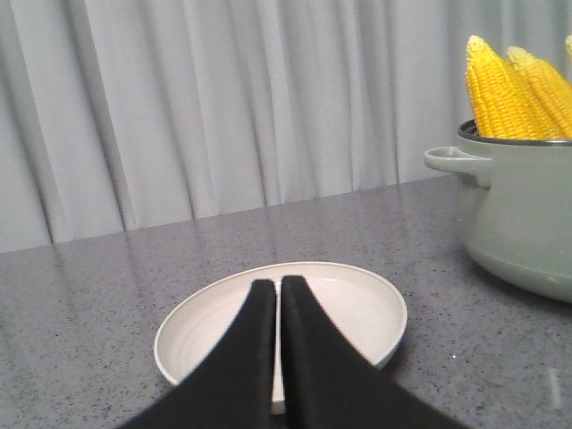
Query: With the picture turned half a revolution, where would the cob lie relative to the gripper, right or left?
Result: Left
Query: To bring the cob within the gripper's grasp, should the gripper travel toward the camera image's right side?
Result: Yes
